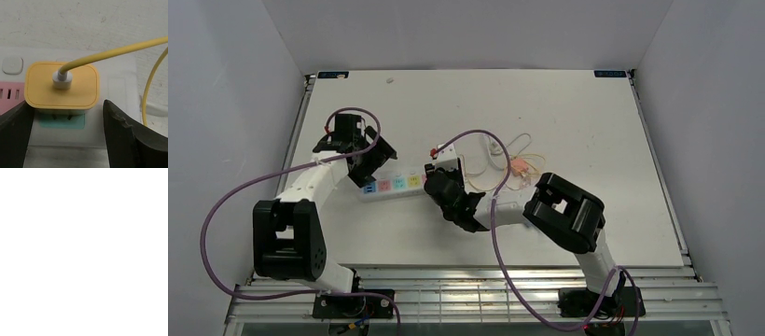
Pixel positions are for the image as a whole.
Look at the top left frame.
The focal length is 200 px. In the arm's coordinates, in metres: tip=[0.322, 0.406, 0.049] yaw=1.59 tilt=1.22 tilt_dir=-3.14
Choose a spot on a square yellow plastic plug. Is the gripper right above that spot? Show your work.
Square yellow plastic plug: pixel (62, 91)
Going straight down, the gripper lands at: (67, 105)
Offset right in the picture ≈ -0.003 m
Offset up in the picture ≈ -0.001 m
Picture right, in the arm's axes = (cos(yaw), sin(yaw)) = (cos(1.59), sin(1.59)) = (-0.019, 1.000)
Picture up, in the arm's axes = (-sin(yaw), cos(yaw)) = (-1.000, -0.019)
Move = offset right × picture right + offset up × picture up = -0.003 × (-0.019, 1.000) + (-0.001) × (-1.000, -0.019) = (0.001, -0.003) m
Goal = tip + move = (0.322, 0.406) + (0.001, -0.003) = (0.323, 0.403) m
Length of the move = √(0.001² + (-0.003)²) = 0.003 m
Lined up (within 0.02 m)? 0.003 < 0.02, so yes
